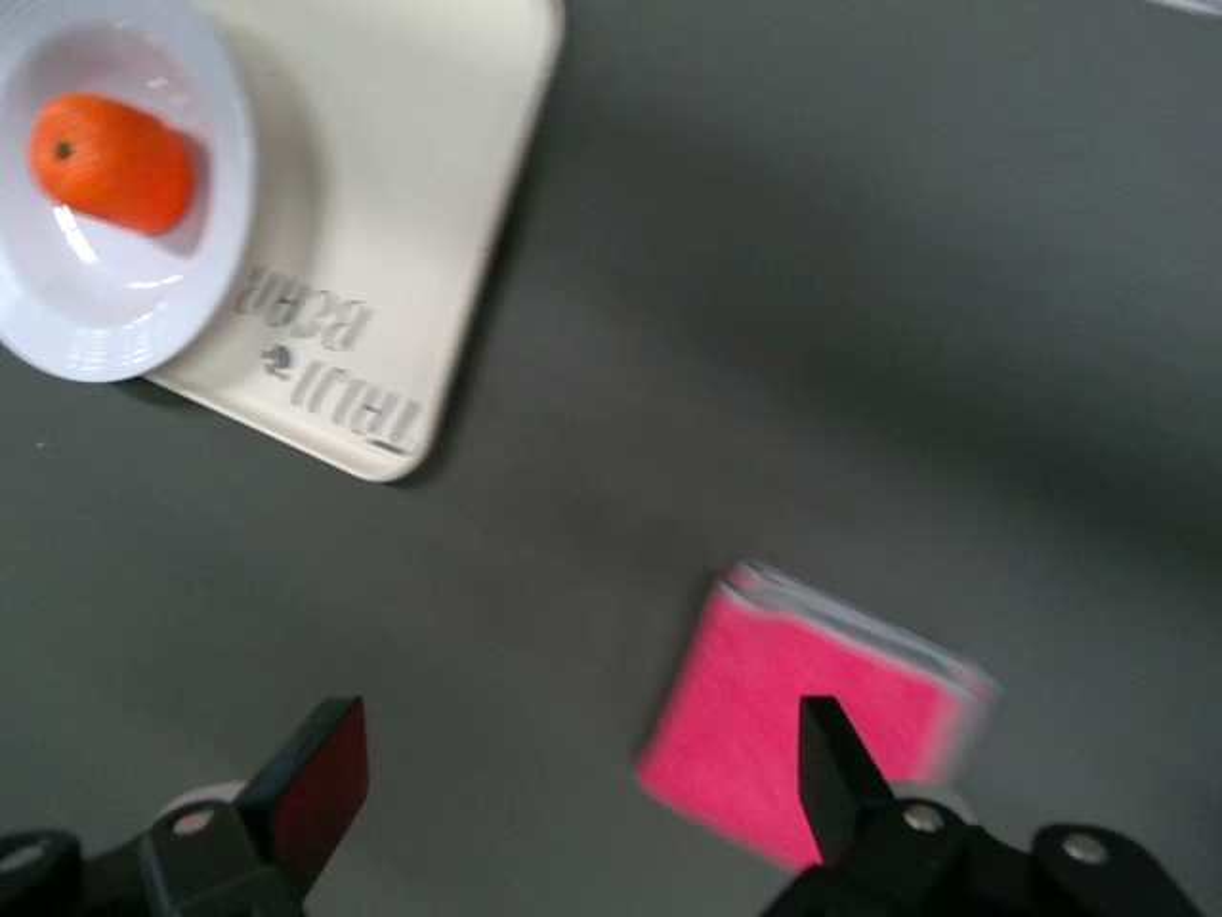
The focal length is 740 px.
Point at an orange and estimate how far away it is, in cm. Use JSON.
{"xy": [107, 161], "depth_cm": 37.1}
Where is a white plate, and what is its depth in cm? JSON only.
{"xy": [104, 300], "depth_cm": 43.1}
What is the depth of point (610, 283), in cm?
35.5
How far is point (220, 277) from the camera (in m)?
0.39
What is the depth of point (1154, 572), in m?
0.30
